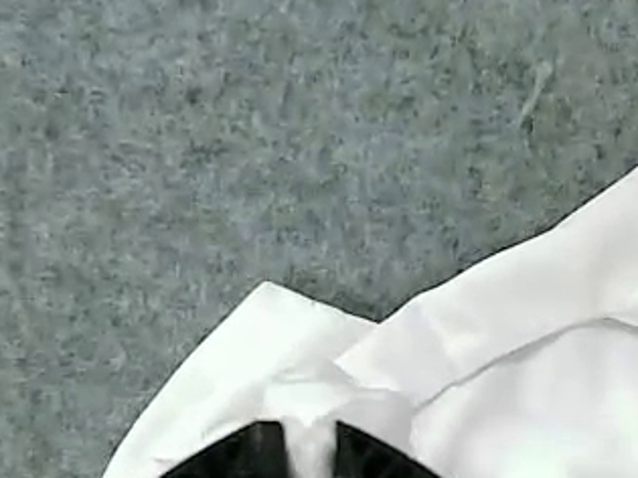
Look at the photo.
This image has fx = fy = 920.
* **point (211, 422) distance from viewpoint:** 20.6 cm
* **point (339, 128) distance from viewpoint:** 21.8 cm
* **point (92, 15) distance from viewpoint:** 22.1 cm
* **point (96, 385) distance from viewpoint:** 21.7 cm
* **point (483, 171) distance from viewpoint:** 21.7 cm
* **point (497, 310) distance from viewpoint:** 20.7 cm
